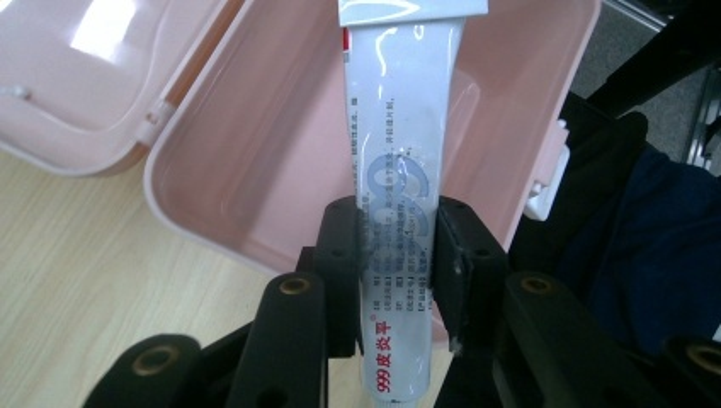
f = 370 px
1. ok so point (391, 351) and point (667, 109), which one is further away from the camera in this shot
point (667, 109)
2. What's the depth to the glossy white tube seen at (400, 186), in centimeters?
9 cm
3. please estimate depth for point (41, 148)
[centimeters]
17 cm
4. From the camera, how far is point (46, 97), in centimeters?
19 cm
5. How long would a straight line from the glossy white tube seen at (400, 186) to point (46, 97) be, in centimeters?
21 cm
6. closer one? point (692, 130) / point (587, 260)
point (587, 260)
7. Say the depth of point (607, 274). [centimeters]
34 cm
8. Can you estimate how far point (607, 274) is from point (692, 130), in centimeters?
117 cm
